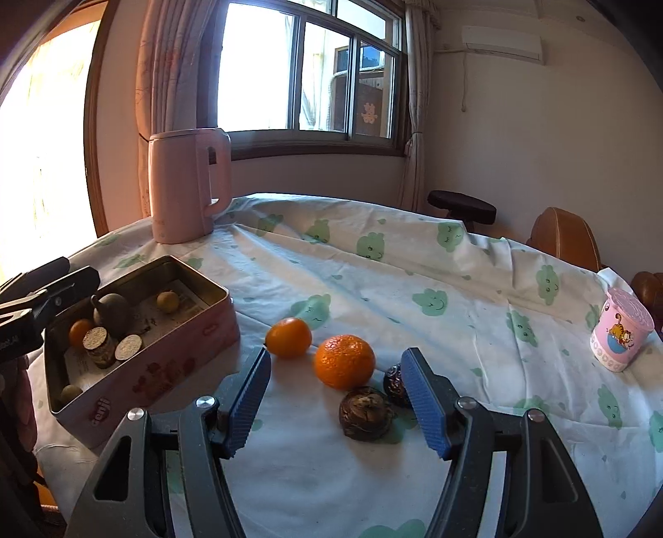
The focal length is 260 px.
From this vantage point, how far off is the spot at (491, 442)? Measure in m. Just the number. 0.051
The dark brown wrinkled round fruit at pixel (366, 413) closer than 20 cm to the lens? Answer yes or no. yes
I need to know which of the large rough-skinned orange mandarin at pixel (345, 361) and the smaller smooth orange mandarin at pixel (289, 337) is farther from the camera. smaller smooth orange mandarin
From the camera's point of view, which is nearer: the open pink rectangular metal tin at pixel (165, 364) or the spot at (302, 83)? open pink rectangular metal tin at pixel (165, 364)
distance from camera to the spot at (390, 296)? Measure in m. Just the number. 0.301
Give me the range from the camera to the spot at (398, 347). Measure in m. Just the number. 0.226
